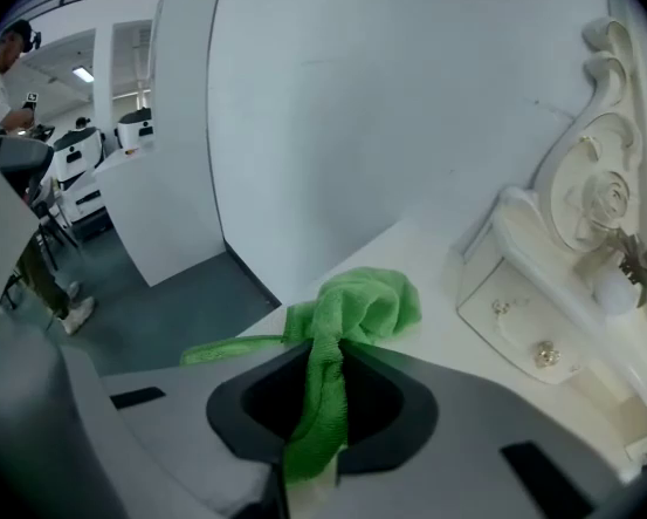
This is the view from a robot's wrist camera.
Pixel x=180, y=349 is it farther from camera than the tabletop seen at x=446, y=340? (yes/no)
yes
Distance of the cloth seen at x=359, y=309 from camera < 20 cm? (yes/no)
yes
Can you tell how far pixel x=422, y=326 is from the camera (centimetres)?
14.5
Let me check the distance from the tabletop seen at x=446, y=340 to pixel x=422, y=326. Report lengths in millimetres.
27
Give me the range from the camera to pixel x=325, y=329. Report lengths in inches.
4.0
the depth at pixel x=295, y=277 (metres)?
0.656
